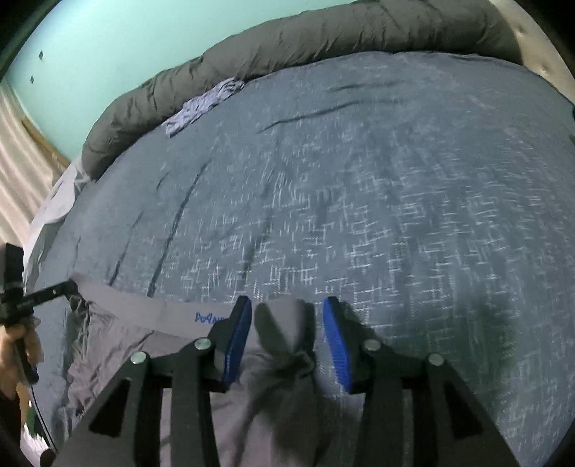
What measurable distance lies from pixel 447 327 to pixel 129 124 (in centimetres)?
95.1

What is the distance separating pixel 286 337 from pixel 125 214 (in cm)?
36.2

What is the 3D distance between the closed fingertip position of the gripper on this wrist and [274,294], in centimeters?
1.7

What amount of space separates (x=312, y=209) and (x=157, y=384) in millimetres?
151

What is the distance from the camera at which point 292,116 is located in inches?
10.63

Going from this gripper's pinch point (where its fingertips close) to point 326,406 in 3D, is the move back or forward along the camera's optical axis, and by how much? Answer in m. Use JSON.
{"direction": "back", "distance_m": 0.033}

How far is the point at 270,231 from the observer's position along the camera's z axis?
0.562ft

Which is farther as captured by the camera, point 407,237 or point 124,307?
point 124,307

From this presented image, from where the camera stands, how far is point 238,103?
0.406 metres

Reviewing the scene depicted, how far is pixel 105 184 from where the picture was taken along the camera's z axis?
53.4cm

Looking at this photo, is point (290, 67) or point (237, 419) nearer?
point (237, 419)

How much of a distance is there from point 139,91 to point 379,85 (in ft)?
2.791

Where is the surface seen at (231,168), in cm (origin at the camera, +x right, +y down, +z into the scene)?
(-6.7, -9.5, 24.6)

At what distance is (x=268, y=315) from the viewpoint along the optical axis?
0.128 metres

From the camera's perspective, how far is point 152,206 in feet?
0.912

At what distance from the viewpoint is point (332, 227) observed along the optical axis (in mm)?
154

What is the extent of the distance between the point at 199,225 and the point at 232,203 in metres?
0.040

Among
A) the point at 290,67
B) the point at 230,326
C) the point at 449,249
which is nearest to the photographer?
the point at 230,326

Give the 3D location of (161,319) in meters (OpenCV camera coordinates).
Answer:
(-0.107, 0.061, 0.159)

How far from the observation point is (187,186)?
26.4 centimetres

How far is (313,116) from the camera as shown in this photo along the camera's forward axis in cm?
25.4

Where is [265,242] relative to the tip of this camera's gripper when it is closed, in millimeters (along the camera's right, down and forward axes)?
(-18, -40, 38)

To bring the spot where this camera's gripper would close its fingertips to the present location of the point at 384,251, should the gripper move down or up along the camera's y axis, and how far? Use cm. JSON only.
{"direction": "up", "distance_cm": 3.4}

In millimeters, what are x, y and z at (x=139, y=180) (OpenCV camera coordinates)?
(-309, -140, 370)

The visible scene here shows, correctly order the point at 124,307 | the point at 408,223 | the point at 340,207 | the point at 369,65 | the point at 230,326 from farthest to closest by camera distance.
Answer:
the point at 369,65, the point at 124,307, the point at 340,207, the point at 408,223, the point at 230,326

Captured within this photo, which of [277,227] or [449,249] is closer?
[449,249]

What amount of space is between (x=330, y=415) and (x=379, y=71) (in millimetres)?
490
